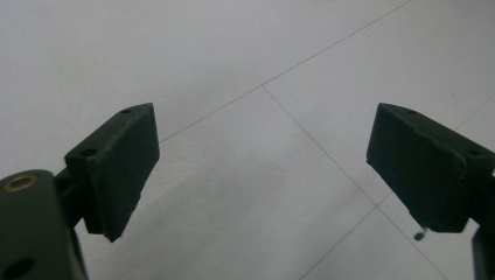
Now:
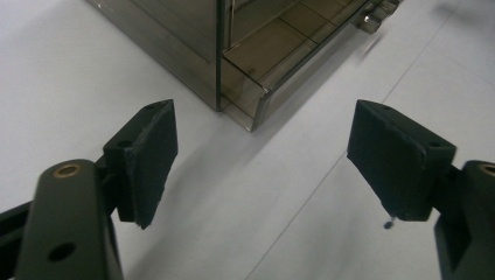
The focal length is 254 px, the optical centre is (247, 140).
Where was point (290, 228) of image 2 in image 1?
[396, 11]
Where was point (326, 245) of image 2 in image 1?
[417, 21]
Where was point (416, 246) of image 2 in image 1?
[475, 31]
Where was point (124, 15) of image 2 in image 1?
out of view
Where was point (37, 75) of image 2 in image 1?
out of view
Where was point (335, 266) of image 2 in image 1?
[423, 29]
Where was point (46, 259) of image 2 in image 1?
on the gripper
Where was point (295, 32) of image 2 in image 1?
out of view
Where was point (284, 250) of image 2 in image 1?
[393, 18]
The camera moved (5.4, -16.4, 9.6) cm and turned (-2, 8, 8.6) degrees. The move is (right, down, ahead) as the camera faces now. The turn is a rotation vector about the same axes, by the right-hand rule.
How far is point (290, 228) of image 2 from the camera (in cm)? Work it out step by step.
In image 1: (396, 11)
Lens distortion: small
With the camera's turn undone = (396, 11) rotated by (2, -8, -8.6) degrees = (334, -9)
Disparity in y = -9 − 228 = -237 px
Pixels from centre = -9 − 140 = -149 px
Depth = (focal length × move down − pixels from centre × move ahead) / disparity = (254 × (-16.4) − (-149) × 9.6) / (-237) = (-4165.6 − (-1430.4)) / (-237) = -2735.2 / (-237) = 11.5 cm
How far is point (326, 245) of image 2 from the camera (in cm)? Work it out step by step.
In image 1: (417, 21)
Lens distortion: small
With the camera's turn undone = (417, 21) rotated by (2, -8, -8.6) degrees = (354, -1)
Disparity in y = -1 − 245 = -246 px
Pixels from centre = -1 − 140 = -141 px
Depth = (focal length × move down − pixels from centre × move ahead) / disparity = (254 × (-16.4) − (-141) × 9.6) / (-246) = (-4165.6 − (-1353.6)) / (-246) = -2812 / (-246) = 11.4 cm
